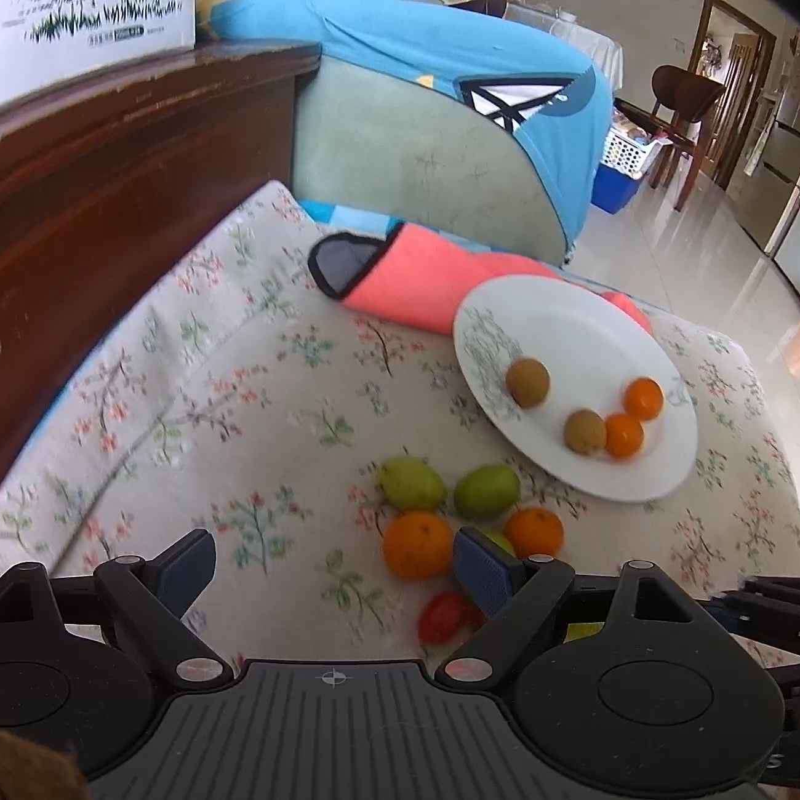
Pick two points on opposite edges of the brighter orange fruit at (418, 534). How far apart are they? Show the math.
True span ≈ 3.1 cm
Endpoints: (418, 511), (418, 579)
Apparent span = 579 - 511 = 68 px
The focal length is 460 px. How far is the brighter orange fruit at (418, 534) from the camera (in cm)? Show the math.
Distance = focal length · true span / apparent span = 460 · 3.1 / 68 = 21.0 cm
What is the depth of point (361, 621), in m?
0.195
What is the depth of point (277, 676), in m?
0.059
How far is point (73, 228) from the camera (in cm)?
20.1
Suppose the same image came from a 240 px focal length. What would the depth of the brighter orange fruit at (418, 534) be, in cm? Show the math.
Distance = focal length · true span / apparent span = 240 · 3.1 / 68 = 10.9 cm
